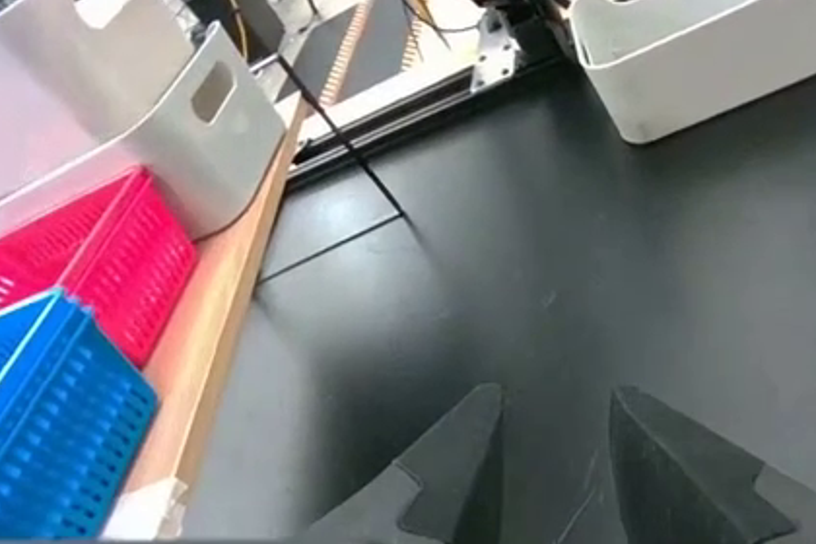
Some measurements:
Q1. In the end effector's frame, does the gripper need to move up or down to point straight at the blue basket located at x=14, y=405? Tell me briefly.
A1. Move the gripper down.

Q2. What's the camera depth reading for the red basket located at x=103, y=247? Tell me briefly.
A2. The red basket located at x=103, y=247 sits about 33 cm away.

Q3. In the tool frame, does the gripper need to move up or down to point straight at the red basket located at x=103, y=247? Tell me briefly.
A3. Move down.

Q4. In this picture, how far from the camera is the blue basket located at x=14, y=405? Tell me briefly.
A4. Roughly 24 cm from the viewpoint.

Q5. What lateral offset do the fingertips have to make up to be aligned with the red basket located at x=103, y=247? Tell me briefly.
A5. 22 cm left, more or less.

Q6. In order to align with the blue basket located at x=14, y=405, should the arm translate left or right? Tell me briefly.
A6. Left, as far as I can tell.

